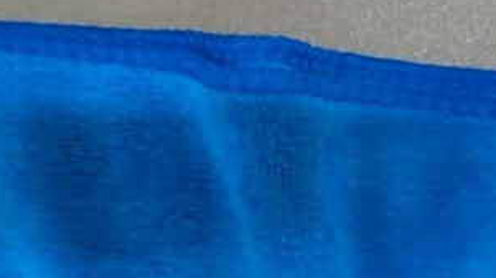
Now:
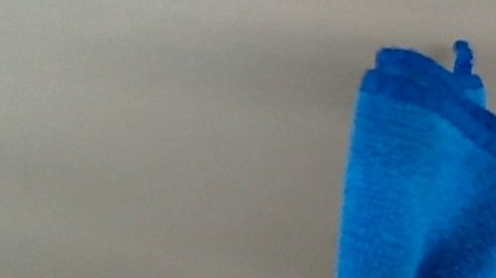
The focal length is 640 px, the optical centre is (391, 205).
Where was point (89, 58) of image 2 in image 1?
out of view
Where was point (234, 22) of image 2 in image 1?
out of view
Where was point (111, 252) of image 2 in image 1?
out of view
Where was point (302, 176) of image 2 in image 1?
out of view
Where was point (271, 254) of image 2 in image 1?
out of view
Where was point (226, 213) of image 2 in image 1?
out of view
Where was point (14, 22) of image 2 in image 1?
out of view
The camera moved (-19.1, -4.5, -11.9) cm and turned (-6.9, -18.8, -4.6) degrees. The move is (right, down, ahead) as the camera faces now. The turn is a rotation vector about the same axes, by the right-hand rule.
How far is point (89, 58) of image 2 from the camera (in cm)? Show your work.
Same point in image 1: out of view, so can't triangulate
Depth ~ 34.8 cm
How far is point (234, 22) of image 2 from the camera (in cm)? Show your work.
Same point in image 1: out of view, so can't triangulate
Depth ~ 31.7 cm
